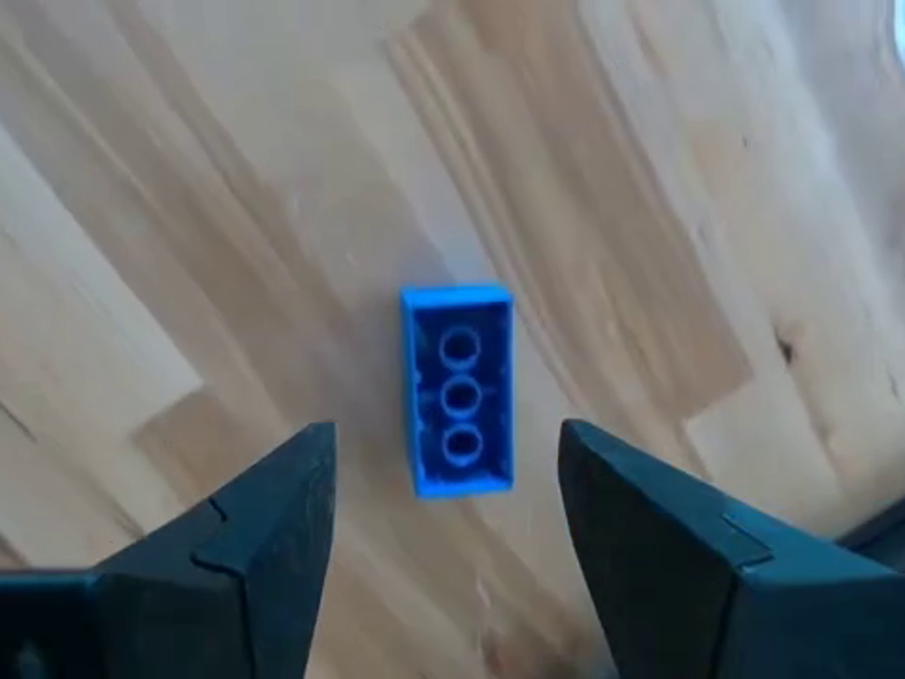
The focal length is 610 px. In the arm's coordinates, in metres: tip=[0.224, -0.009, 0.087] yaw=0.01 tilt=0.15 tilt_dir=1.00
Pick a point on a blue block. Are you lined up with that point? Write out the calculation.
Blue block: at (457, 340)
Going straight down, the gripper lands at: (410, 340)
Gap right in the picture ~ 0.015 m
Gap up in the picture ~ -0.001 m
Picture right, in the arm's axes = (cos(yaw), sin(yaw)) = (cos(0.01), sin(0.01)) = (1.000, 0.010)
Picture up, in the arm's axes = (-sin(yaw), cos(yaw)) = (-0.010, 1.000)
Move = gap right * picture right + gap up * picture up = 0.015 * (1.000, 0.010) + (-0.001) * (-0.010, 1.000) = (0.015, -0.001) m
Target = tip + move = (0.224, -0.009) + (0.015, -0.001) = (0.239, -0.010) m
Distance to move = sqrt(0.015**2 + (-0.001)**2) = 0.015 m
Lined up (within 0.02 m)? 0.015 < 0.02, so yes
